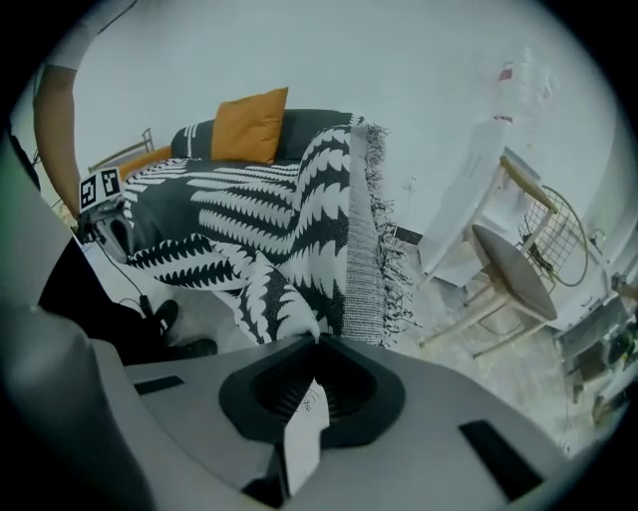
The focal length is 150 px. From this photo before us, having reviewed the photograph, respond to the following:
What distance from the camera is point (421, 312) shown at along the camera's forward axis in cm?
64.7

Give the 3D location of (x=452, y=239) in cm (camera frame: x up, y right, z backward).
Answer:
(8.6, 66.5, -62.6)

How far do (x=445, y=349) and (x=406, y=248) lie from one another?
701mm

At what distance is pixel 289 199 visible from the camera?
38.8cm

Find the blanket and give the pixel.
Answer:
[280, 220]

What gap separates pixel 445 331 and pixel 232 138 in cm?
148.9

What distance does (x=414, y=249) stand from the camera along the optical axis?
3.292ft

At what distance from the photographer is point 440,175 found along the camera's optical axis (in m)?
0.661

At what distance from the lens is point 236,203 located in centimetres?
40.5

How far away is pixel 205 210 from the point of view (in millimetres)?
423

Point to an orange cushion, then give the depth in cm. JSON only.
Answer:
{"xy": [247, 124], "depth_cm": 67.4}

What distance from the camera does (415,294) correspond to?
0.715 metres

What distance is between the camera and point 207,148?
0.937 meters

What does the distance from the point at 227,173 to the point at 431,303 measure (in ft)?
4.055

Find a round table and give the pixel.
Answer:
(519, 269)

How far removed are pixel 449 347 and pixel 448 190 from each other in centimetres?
86.0

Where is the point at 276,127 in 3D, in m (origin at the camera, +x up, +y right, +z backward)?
(0.738, -0.261, -0.688)
